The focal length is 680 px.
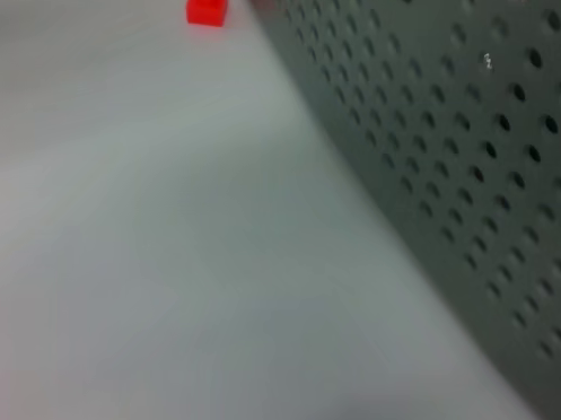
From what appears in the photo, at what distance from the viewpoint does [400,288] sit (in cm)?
23.0

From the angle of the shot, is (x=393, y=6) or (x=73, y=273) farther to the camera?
(x=73, y=273)

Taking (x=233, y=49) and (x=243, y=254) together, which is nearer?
(x=243, y=254)

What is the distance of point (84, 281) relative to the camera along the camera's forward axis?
22.9cm

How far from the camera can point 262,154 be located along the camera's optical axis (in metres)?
0.258

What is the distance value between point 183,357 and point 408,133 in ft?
0.322

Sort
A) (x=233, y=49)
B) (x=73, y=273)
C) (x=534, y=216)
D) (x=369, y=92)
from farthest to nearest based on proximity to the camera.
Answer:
1. (x=233, y=49)
2. (x=73, y=273)
3. (x=369, y=92)
4. (x=534, y=216)

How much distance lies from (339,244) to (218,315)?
4.9 centimetres

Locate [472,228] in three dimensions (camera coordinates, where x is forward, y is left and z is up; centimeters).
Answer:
(18.2, -5.0, -0.5)

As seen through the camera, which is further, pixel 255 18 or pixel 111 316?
pixel 255 18

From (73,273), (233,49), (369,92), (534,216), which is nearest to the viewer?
(534,216)

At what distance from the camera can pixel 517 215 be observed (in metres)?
0.161

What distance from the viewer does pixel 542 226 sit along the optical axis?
155 mm

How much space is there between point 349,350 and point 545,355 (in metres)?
0.060

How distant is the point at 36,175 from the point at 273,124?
3.58 inches

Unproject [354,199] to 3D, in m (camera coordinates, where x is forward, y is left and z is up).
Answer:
(0.247, -0.027, 0.004)

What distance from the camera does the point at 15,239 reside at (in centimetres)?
23.7

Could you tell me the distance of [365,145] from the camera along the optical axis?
0.220 m

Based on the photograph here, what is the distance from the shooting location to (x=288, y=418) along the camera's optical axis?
0.206 metres

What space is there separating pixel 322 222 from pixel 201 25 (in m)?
0.109

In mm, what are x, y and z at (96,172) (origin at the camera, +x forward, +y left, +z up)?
(253, 68, 14)

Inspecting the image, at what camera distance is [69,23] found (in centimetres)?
29.2

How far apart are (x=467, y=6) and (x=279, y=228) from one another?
0.115 meters
